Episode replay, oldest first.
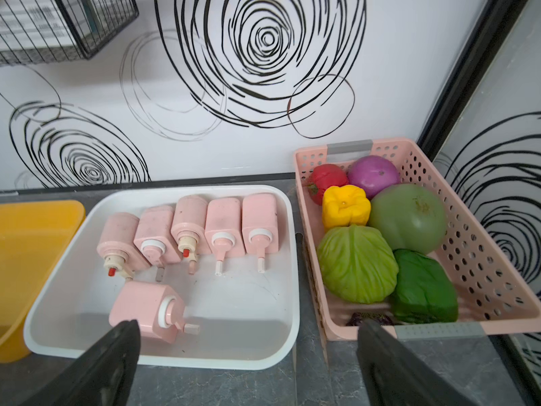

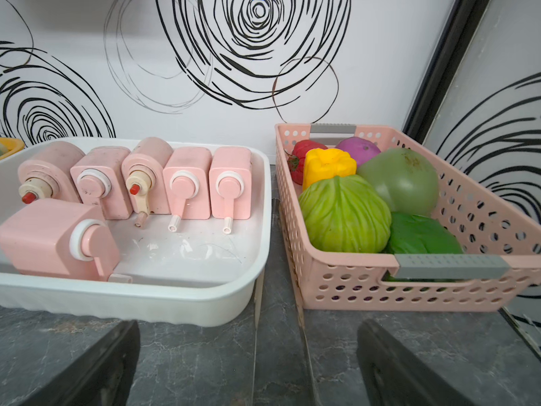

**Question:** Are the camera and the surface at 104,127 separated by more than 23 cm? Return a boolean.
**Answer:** true

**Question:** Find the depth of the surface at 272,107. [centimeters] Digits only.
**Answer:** 45.1

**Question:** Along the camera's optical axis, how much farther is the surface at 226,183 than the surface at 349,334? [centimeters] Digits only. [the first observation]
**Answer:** 28.4

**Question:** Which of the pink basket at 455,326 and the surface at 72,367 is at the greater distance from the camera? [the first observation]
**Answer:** pink basket at 455,326

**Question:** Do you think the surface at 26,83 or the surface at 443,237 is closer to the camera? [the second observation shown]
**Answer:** surface at 443,237

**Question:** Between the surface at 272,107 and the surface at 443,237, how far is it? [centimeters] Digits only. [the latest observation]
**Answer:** 34.0

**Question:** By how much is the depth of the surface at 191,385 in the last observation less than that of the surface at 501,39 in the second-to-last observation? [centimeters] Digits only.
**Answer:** 17.6

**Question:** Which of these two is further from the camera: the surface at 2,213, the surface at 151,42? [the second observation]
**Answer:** surface at 151,42

